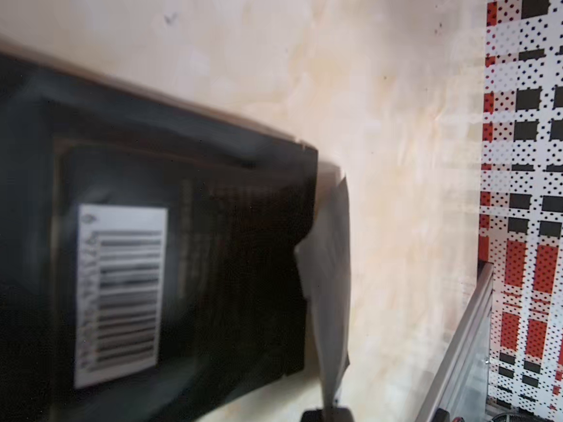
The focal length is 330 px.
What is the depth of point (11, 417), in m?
0.060
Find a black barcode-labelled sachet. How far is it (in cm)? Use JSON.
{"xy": [122, 234], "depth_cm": 6.9}
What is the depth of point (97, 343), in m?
0.070
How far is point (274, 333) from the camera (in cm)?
11.4
